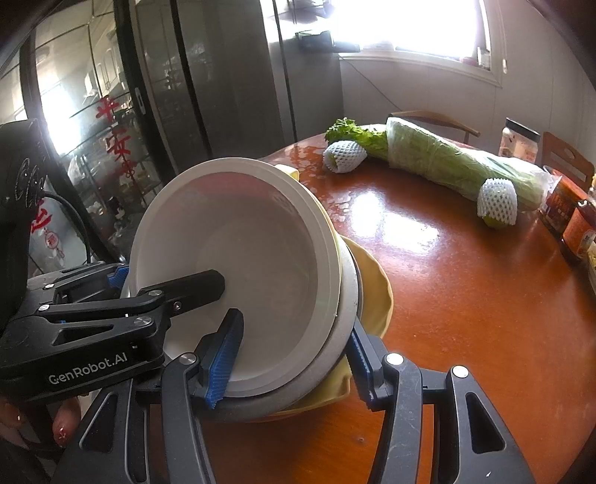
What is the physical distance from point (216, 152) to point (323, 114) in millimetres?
559

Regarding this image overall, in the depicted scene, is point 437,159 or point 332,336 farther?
point 437,159

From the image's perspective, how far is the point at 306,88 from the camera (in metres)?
0.78

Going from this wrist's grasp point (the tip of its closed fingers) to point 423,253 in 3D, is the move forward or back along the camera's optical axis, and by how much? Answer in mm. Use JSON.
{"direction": "forward", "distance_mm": 88}

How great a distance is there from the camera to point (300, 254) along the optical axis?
11.7 centimetres

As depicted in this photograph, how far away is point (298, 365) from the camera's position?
8.2 centimetres

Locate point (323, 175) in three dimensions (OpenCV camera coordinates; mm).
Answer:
(48, -128, 354)

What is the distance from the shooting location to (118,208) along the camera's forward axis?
3.306 feet

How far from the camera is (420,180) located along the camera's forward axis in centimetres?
32.1

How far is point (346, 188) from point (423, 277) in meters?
0.18

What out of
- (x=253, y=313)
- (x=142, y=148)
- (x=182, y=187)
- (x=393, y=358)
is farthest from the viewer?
(x=142, y=148)

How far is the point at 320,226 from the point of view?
0.300ft

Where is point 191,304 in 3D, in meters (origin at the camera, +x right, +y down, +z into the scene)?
(-0.053, 0.026, 0.110)

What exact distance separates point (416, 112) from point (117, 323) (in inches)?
52.37

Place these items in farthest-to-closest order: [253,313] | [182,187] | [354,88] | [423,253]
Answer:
[354,88] → [423,253] → [253,313] → [182,187]

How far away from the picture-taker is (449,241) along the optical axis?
223mm

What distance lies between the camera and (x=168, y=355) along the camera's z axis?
100 mm

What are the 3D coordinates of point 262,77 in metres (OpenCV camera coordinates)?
(-0.112, -0.625, 0.627)

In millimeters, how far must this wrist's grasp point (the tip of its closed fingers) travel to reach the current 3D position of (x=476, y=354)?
158

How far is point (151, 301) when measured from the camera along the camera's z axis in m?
0.09

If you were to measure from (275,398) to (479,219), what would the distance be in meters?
0.33

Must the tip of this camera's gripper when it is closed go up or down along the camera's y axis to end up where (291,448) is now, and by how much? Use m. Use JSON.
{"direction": "down", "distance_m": 0.093}

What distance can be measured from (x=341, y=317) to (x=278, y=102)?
82.7 cm

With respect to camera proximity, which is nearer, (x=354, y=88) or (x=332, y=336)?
(x=332, y=336)

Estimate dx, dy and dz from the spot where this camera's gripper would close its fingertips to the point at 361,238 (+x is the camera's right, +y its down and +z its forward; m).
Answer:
(0.072, -0.054, 0.114)

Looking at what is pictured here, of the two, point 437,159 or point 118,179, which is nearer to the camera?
point 437,159

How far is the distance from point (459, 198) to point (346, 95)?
1.14 metres
